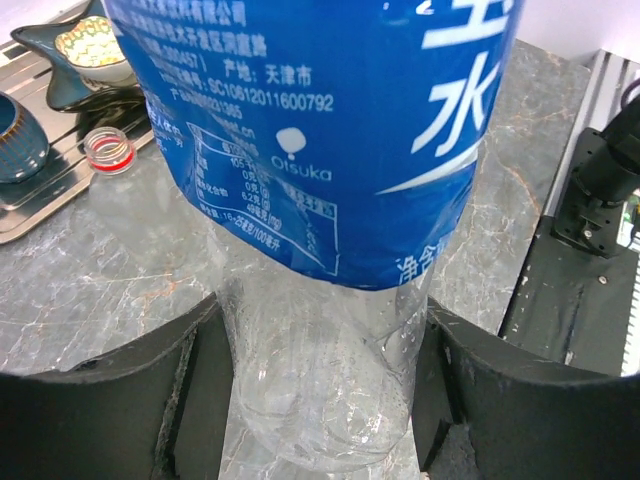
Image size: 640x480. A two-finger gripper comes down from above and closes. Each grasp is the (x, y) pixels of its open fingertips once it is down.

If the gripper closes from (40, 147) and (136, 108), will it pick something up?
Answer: No

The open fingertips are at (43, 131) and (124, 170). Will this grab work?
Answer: No

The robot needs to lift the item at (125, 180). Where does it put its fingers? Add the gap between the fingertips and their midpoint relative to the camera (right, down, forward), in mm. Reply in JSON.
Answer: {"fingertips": [[86, 186], [137, 147]], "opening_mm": 48, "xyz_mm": [-159, -56, 290]}

